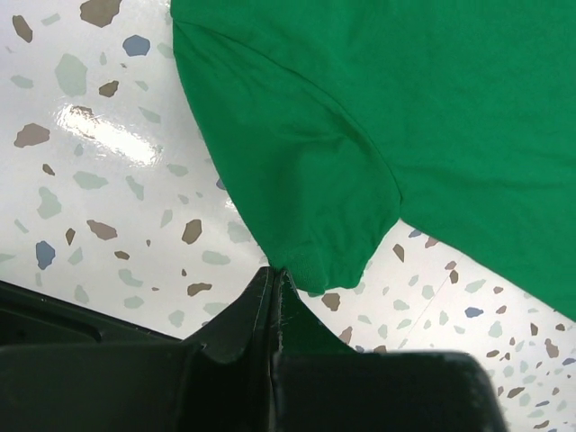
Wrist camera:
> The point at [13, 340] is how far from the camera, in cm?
25.1 centimetres.
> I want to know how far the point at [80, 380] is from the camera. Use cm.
3.1 centimetres.
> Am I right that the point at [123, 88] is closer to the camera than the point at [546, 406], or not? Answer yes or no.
Yes.
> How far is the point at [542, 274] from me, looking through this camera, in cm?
32.4 centimetres.
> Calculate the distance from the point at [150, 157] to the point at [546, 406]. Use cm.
48.1 centimetres.
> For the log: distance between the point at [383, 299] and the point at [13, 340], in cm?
28.7 centimetres.
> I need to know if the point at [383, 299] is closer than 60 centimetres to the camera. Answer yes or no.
Yes.
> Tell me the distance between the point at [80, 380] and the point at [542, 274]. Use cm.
38.7 centimetres.
